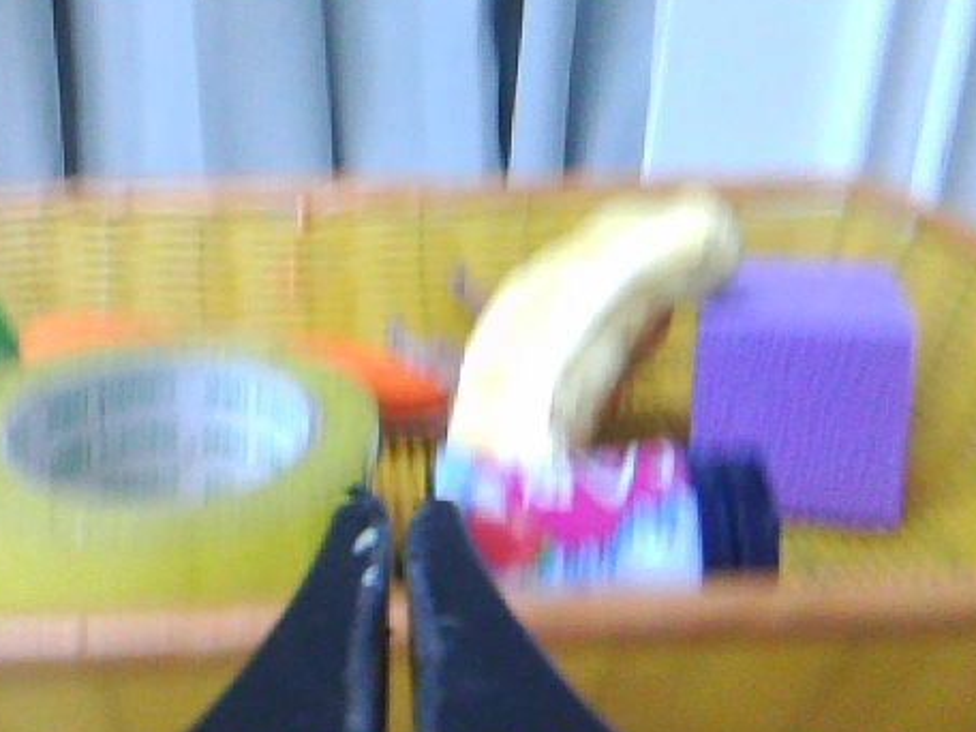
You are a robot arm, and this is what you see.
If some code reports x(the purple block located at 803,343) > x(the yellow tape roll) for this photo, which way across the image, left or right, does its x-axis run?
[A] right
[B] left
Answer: A
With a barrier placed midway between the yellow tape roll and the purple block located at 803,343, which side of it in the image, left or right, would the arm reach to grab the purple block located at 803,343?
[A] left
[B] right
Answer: B
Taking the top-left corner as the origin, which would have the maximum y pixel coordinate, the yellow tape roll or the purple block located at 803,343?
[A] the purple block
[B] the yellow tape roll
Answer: B
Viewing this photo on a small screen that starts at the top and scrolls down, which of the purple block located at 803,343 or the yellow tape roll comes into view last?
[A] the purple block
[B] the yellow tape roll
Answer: B
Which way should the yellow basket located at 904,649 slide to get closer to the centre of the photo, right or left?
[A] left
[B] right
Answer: A
